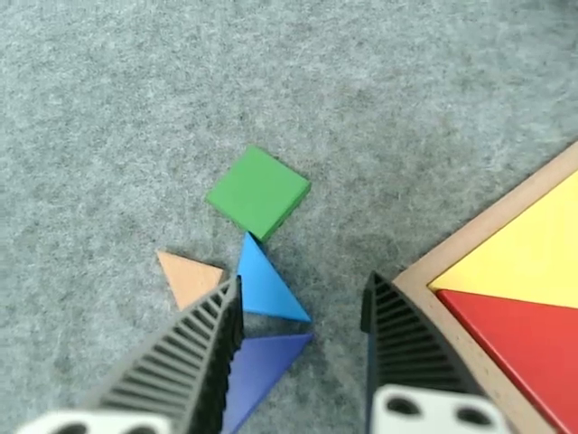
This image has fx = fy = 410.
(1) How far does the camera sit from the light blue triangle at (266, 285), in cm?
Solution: About 17.0cm
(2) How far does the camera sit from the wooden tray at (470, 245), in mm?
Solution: About 167mm
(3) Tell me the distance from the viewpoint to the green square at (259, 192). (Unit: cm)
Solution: About 18.5cm
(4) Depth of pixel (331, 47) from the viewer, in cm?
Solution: About 21.6cm
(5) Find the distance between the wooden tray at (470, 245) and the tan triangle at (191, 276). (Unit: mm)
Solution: About 116mm
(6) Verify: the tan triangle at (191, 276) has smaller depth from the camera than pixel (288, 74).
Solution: Yes
